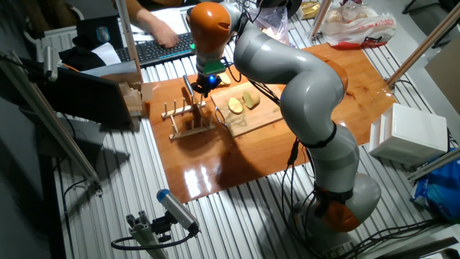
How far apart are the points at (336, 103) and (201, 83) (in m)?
0.56
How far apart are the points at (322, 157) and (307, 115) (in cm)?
16.2
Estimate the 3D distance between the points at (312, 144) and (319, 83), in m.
0.17
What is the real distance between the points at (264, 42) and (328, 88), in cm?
22.0
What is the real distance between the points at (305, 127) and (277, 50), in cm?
22.9
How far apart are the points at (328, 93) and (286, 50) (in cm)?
17.6
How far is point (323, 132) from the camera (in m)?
0.84
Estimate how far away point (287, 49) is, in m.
0.90
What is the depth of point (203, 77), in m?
1.20
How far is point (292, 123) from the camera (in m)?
0.84
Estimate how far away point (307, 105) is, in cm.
80.1
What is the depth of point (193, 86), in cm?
124.6
